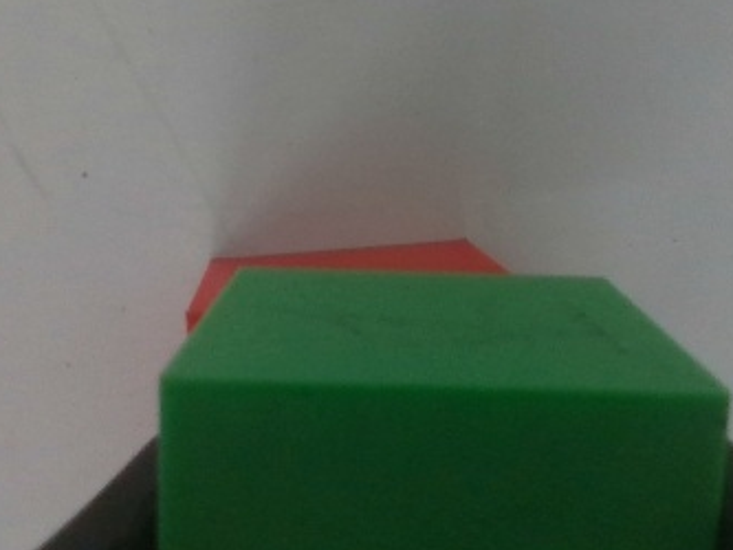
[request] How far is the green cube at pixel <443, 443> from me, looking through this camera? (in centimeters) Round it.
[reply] 10 cm, roughly.
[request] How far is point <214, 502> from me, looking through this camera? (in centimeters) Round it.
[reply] 10 cm, roughly.
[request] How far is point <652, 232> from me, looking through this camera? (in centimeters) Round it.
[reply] 20 cm, roughly.
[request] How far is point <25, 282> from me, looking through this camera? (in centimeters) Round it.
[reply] 18 cm, roughly.
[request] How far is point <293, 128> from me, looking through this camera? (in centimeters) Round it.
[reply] 19 cm, roughly.
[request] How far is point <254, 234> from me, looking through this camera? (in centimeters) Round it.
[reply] 19 cm, roughly.
